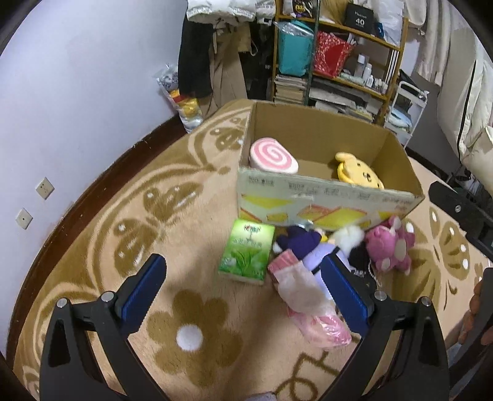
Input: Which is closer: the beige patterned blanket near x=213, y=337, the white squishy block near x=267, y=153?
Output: The beige patterned blanket.
